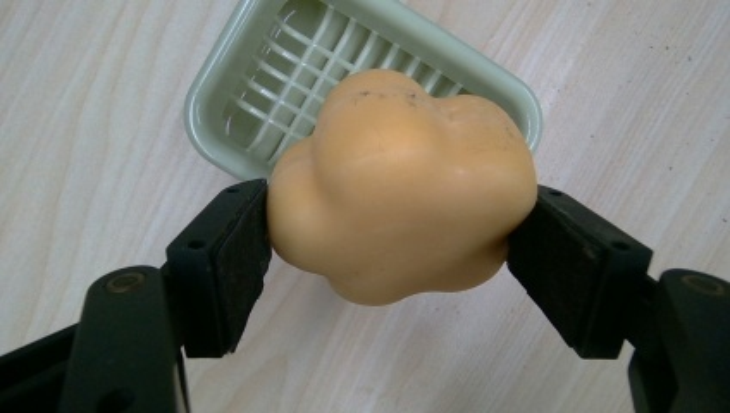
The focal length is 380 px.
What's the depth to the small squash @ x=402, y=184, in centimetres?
Approx. 7.2cm.
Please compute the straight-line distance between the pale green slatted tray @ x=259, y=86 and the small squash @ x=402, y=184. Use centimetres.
Approx. 10.5cm.
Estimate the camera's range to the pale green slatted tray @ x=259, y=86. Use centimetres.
Approx. 15.2cm.
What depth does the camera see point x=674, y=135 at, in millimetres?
Approx. 177mm.
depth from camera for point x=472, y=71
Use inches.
Approx. 5.5in.
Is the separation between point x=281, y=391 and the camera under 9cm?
No.
